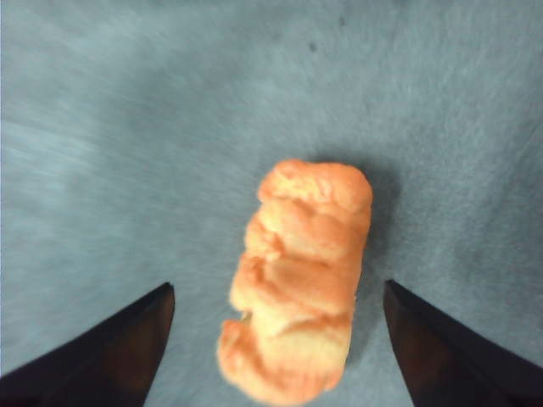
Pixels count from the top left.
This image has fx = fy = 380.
Estimate how far the bread @ 297,275 sits to the left or right of the gripper tips. In millimeters, please.
right by 7 millimetres

Along the approach axis only, how far from the fingertips to the bread @ 297,275 (millimeters)?
about 32 millimetres

